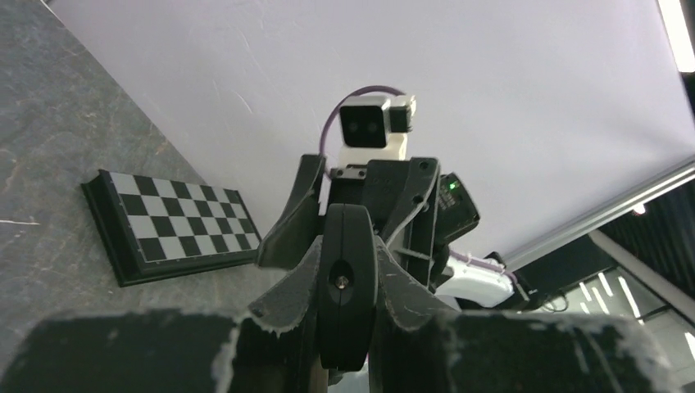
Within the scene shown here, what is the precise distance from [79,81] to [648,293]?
5393mm

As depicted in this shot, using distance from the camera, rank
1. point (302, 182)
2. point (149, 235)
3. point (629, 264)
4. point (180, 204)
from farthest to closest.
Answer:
1. point (629, 264)
2. point (180, 204)
3. point (149, 235)
4. point (302, 182)

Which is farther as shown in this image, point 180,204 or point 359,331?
point 180,204

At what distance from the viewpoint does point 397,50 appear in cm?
69.5

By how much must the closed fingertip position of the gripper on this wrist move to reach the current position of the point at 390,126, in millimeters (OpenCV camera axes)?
(34, -80, 158)

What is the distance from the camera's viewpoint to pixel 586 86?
0.72 meters

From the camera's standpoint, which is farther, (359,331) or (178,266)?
(178,266)

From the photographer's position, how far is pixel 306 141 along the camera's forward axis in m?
0.76

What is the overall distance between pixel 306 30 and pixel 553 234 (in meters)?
0.73

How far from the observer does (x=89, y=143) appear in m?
0.53

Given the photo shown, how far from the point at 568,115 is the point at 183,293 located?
80.9cm

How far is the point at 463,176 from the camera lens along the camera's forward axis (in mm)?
800

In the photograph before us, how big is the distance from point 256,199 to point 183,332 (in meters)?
0.81

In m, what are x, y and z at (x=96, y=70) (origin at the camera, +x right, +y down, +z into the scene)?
(-0.467, -0.233, 0.638)

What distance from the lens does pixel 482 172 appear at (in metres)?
0.80

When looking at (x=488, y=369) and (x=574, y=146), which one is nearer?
(x=488, y=369)

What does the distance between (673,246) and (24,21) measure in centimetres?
475.9

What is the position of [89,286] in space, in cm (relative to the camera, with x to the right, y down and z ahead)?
(-31.2, 10.6, 41.5)

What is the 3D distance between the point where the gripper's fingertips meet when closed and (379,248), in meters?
0.03

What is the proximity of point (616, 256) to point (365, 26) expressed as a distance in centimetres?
482.9

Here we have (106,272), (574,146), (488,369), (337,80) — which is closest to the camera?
(488,369)

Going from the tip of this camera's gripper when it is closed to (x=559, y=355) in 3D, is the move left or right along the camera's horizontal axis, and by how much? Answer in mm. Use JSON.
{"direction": "right", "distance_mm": 21}

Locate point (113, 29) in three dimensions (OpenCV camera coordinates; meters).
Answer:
(-0.459, -0.322, 0.671)

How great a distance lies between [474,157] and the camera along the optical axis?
2.567 ft

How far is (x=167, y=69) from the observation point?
0.70 m

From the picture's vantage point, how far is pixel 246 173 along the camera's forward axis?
0.79m

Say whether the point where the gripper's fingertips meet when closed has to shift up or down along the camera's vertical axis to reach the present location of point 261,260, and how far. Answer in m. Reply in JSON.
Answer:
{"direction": "down", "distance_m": 0.020}
